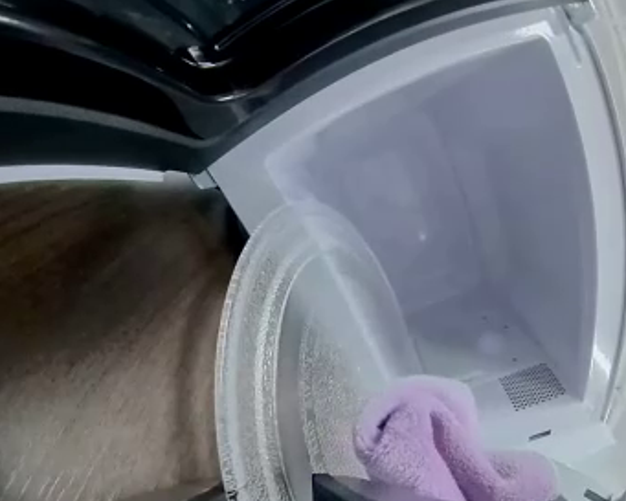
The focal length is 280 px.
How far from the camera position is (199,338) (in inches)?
4.56

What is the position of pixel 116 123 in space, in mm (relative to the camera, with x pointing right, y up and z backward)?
(-57, 43, -75)

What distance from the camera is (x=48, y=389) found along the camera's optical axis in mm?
48

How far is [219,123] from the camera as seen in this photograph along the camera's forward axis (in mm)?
116

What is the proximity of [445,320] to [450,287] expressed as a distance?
0.07 meters

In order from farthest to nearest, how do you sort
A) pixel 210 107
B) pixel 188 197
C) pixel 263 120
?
pixel 188 197, pixel 263 120, pixel 210 107

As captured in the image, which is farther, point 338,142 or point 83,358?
point 338,142

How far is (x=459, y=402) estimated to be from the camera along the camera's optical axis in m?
0.12

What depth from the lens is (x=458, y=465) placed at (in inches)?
3.30

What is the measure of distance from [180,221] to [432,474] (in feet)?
0.54

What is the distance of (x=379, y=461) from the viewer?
82 millimetres

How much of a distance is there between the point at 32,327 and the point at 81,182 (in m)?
0.06

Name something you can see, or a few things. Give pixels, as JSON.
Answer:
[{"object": "clear glass turntable plate", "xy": [279, 402]}]

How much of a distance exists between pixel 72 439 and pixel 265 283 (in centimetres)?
8.9

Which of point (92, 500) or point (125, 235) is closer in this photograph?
point (92, 500)

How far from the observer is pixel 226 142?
0.14 metres

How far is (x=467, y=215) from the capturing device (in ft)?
1.32

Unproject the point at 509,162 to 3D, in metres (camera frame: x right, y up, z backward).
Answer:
(0.211, 0.106, -0.288)
